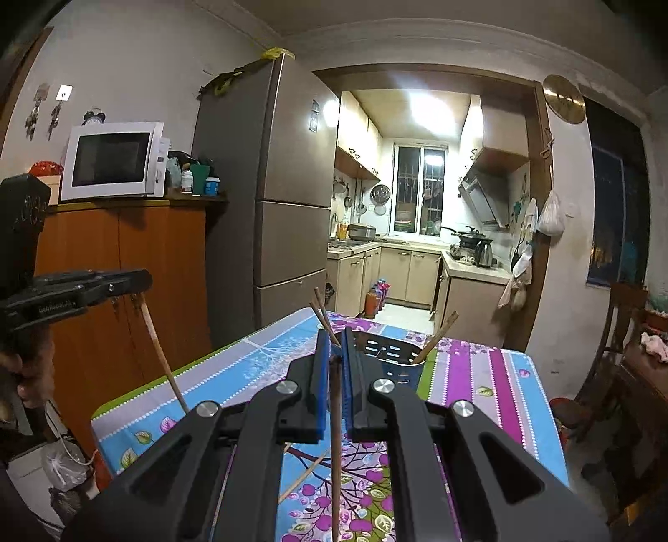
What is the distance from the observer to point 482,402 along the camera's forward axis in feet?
1.375

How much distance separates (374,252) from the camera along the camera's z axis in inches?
114.86

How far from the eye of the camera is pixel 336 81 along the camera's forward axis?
146.8cm

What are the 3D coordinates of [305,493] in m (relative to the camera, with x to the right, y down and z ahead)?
(-0.040, 0.283, 0.242)

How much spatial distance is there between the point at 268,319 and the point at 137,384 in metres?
0.653

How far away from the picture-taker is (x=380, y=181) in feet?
11.352

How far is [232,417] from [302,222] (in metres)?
1.183

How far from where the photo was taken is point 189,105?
102.1 cm

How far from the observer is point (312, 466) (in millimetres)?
288

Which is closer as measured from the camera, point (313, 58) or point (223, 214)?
point (223, 214)

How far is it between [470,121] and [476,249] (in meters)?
1.212

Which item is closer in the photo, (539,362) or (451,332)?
(539,362)

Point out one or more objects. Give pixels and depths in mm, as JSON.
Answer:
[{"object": "holder", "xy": [397, 355], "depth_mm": 405}]

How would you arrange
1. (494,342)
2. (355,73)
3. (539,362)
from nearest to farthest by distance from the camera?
(539,362)
(355,73)
(494,342)

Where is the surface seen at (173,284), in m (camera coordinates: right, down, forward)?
(-0.643, 0.035, 0.871)

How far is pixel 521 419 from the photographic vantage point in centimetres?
34.8

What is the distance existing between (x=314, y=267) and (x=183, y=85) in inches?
51.69

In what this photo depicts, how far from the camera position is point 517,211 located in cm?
166.4
